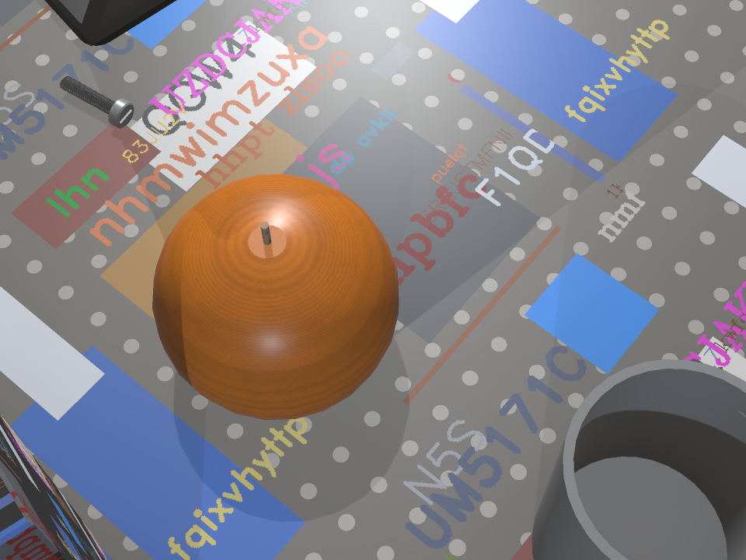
Input: How far off is point (378, 106) from whoever took this picture? Give it in inches. Round it. Number only.
Output: 20
Input: Now find how far point (561, 491) is from the bolt at (113, 109). Give it in inches. Round it. Number only.
Output: 10
Input: what is distance of the bolt at (113, 109) to the camera
Give it in inches. Round it. Number only.
Output: 19
